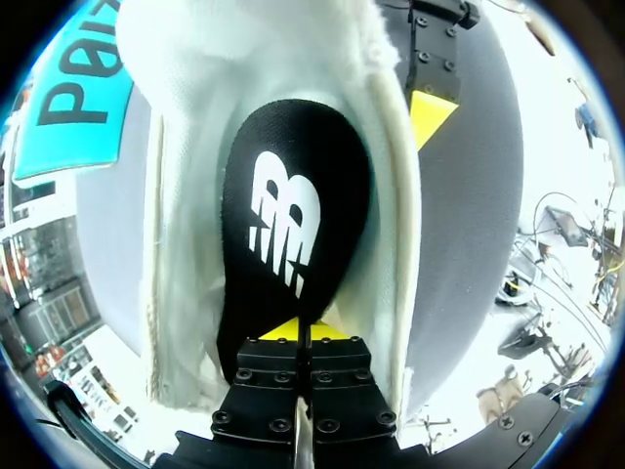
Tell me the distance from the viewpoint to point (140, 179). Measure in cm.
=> 15.5 cm.
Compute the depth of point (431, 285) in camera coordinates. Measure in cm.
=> 12.0 cm.
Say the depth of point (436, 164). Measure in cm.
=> 10.1 cm.
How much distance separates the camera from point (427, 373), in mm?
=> 139 mm.
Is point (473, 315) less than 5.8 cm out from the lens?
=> No.
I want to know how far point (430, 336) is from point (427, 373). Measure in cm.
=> 5.1 cm.
